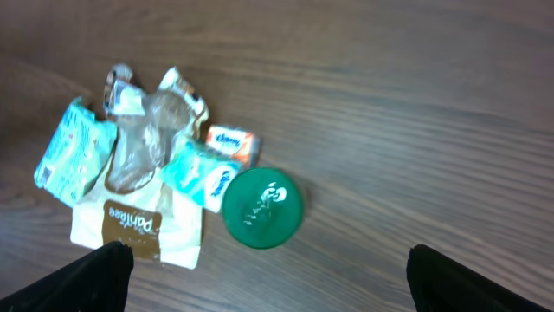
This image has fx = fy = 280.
Quick one: fingertip distance to the soft teal-and-white Kleenex tissue packet at [75, 156]? (Unit: millimetres) No need to be exact.
Answer:
Measured at the fingertips, my distance to the soft teal-and-white Kleenex tissue packet at [75, 156] is 332 mm.
